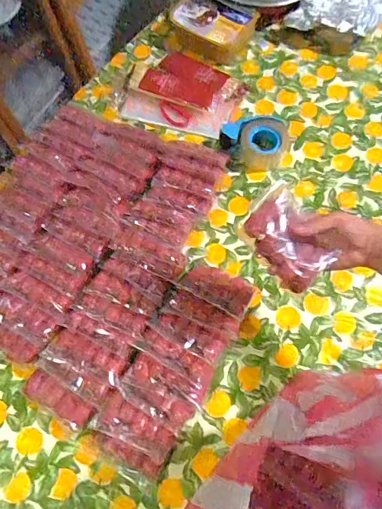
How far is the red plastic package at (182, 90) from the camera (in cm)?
97.0
